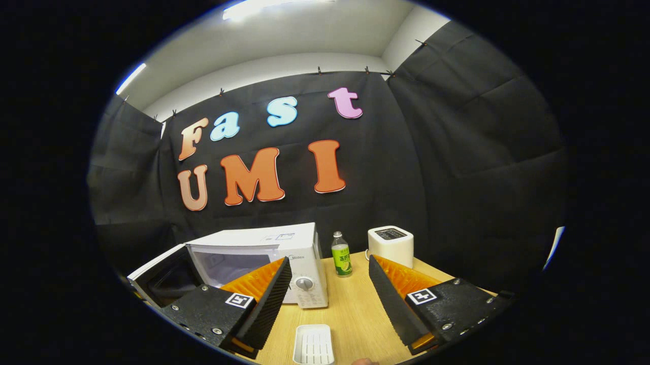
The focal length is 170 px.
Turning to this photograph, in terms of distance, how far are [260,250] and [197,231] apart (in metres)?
0.779

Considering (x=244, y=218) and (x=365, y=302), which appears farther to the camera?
(x=244, y=218)

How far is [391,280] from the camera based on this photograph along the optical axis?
0.092 m

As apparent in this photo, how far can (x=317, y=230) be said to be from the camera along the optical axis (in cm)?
79.0

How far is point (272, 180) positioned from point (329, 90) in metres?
0.747

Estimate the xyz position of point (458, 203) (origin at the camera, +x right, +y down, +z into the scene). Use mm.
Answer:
(651, 96, 603)

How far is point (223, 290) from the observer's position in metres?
0.065

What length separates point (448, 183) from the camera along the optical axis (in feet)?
2.185

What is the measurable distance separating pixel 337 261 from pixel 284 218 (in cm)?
38.9

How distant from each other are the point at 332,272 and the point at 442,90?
1.153 metres

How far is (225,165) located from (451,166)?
1216 millimetres

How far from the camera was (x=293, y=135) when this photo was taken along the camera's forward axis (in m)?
0.834

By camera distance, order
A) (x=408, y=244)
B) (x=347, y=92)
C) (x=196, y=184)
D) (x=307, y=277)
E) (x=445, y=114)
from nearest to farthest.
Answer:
(x=307, y=277), (x=408, y=244), (x=445, y=114), (x=196, y=184), (x=347, y=92)

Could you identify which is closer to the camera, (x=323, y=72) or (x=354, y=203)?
(x=354, y=203)

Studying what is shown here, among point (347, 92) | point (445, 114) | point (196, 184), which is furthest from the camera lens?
point (347, 92)

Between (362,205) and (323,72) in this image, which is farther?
(323,72)

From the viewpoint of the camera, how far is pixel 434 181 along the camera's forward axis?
75.8cm

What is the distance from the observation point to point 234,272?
1.642 ft

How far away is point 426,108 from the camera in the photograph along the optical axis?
0.725m

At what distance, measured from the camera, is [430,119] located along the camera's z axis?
717 millimetres

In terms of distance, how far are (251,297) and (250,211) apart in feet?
2.651

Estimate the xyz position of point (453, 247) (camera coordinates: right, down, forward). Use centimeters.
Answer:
(66.2, 36.4, 60.0)

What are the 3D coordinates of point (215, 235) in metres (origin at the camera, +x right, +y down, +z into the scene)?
(-0.413, 0.208, 0.477)
